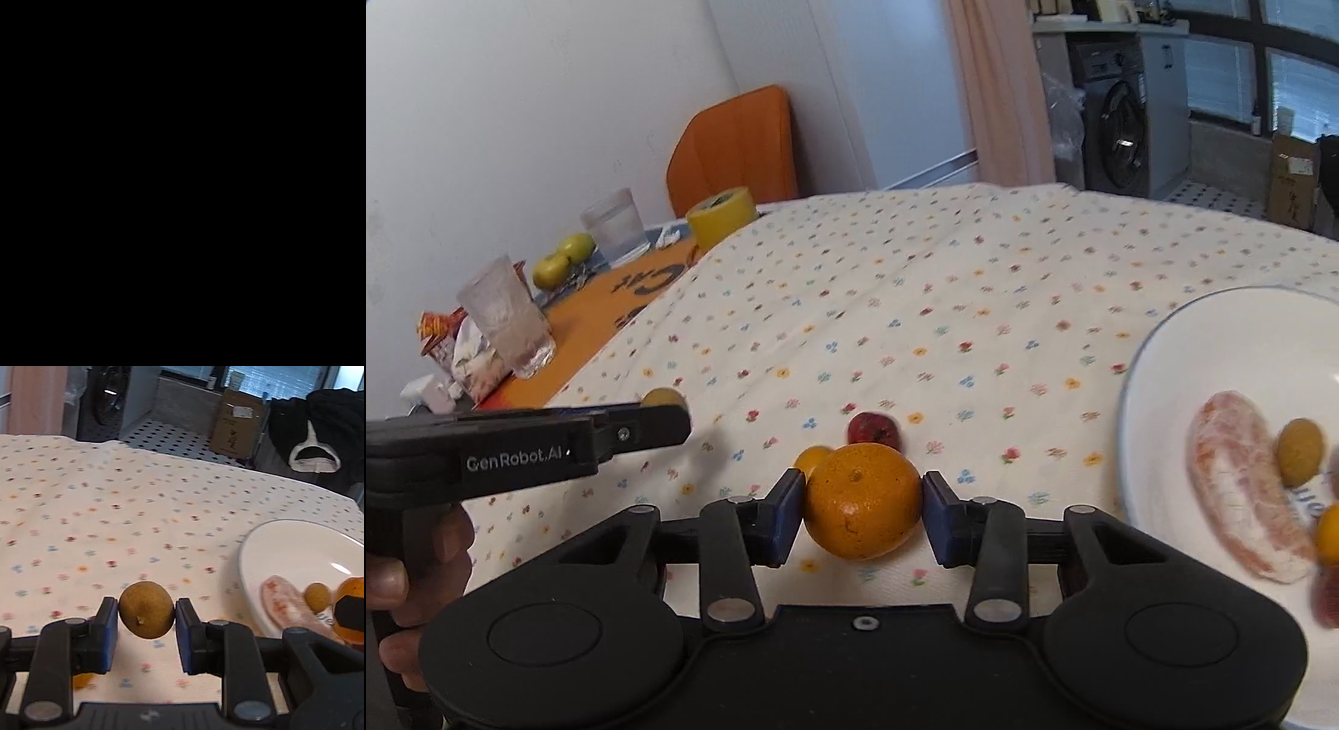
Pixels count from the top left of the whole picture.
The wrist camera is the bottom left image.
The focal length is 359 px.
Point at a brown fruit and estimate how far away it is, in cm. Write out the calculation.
Location: (146, 610)
Opposite edges: (146, 580), (146, 639)
Size in the image = 639 - 580 = 59 px
Physical size: about 2.6 cm
Distance from the camera = focal length * physical size / size in the image = 359 * 2.6 / 59 = 15.8 cm
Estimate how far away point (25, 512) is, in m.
0.33
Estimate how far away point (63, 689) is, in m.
0.07
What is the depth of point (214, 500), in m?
0.43
